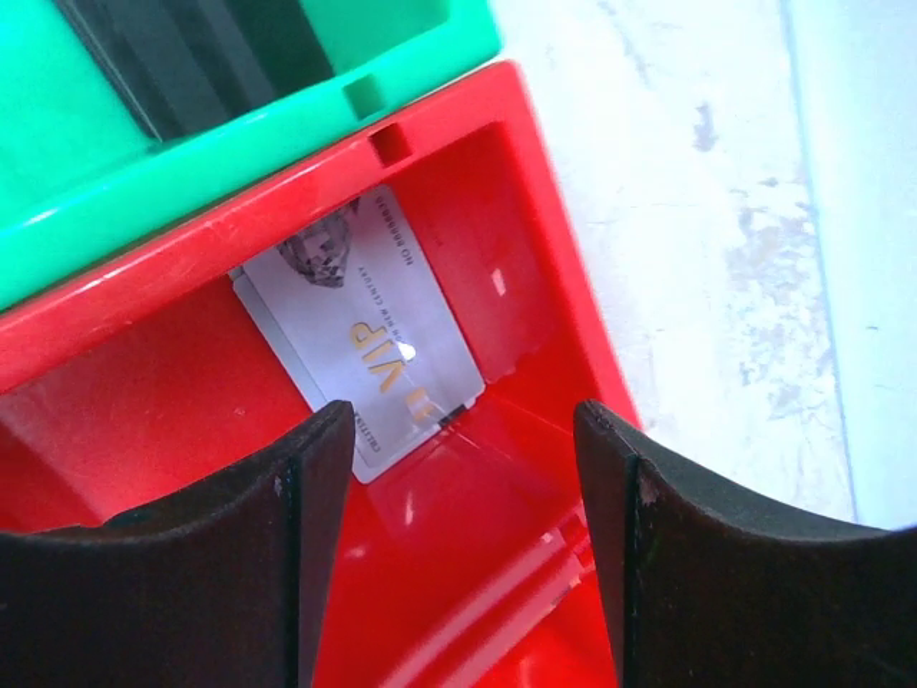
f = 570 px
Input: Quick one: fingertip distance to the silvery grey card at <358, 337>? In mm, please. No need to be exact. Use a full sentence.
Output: Distance from the claw tips to the silvery grey card at <358, 337> is estimated at 60mm.
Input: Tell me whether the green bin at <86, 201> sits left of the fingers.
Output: yes
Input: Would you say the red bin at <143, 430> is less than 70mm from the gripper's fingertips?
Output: no
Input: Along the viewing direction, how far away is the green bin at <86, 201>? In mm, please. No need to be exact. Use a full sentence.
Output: The range from the camera to the green bin at <86, 201> is 94mm.
